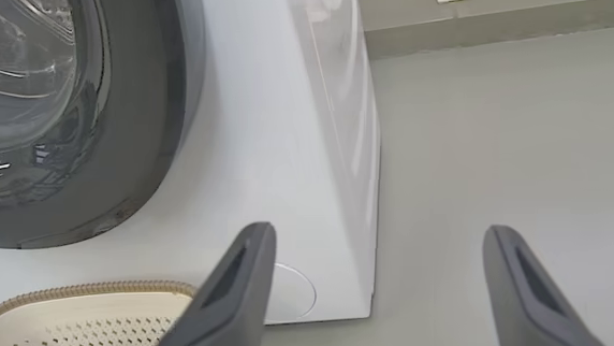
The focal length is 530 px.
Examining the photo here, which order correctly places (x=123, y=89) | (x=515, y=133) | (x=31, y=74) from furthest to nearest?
(x=515, y=133) > (x=31, y=74) > (x=123, y=89)

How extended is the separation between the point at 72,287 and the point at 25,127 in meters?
0.192

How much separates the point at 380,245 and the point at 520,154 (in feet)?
0.908

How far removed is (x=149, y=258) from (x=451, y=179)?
17.57 inches

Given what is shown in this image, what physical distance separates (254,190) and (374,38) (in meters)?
0.759

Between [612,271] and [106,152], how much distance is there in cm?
55.2

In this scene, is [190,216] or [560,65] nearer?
[190,216]

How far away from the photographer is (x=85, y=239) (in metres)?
0.527

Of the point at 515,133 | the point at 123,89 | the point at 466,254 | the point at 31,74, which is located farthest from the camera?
the point at 515,133

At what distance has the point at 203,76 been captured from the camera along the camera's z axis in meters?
0.428

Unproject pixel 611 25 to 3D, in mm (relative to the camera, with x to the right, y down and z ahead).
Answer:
(654, -317, 1065)

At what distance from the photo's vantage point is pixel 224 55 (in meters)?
0.426

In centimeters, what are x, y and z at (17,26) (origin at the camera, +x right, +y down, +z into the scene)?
(-25.7, -13.1, 49.2)

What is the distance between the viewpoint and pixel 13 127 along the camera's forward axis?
0.523m

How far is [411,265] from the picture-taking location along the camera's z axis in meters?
0.678

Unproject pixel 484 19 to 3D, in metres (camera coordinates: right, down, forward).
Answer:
(0.387, -0.334, 1.112)

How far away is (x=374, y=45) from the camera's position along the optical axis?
1.180 metres

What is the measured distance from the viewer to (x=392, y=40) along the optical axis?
1.174 m

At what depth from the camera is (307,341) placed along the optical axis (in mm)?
626

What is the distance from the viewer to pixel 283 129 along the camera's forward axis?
461mm

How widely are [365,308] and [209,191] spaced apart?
22.2 centimetres

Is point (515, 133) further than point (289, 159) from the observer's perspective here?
Yes

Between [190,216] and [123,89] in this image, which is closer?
[123,89]
